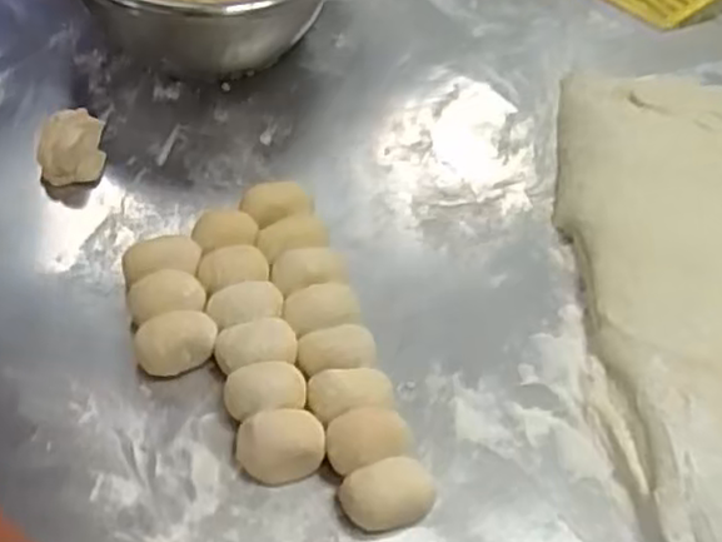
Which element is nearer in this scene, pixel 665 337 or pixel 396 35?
pixel 665 337

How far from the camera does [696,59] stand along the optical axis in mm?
767

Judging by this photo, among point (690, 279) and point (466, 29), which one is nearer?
point (690, 279)

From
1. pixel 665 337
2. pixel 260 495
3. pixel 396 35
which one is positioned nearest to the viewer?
pixel 260 495

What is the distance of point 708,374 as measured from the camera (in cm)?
53.3

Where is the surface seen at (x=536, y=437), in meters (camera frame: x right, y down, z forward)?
(0.099, 0.097, 0.537)

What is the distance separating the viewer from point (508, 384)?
55.6 centimetres

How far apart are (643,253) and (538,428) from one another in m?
0.14

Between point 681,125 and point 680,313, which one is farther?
point 681,125

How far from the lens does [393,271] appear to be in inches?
23.80

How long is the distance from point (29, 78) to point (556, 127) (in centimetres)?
42.8

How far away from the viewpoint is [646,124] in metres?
0.66

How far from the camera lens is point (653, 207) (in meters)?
0.61

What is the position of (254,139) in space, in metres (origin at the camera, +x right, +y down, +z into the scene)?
(-0.084, -0.103, 0.653)

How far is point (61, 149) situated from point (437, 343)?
285mm

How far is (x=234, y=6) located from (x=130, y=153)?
0.460 feet

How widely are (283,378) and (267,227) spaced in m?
0.11

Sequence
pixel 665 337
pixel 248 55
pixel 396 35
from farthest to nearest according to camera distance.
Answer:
pixel 396 35
pixel 248 55
pixel 665 337

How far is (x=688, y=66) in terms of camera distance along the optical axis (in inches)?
29.90

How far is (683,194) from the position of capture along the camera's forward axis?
0.61 meters

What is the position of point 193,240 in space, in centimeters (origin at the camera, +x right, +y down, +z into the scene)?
(-11.2, -2.0, 55.3)

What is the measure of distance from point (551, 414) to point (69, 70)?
1.478 ft

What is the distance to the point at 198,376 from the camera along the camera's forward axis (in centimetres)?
52.6
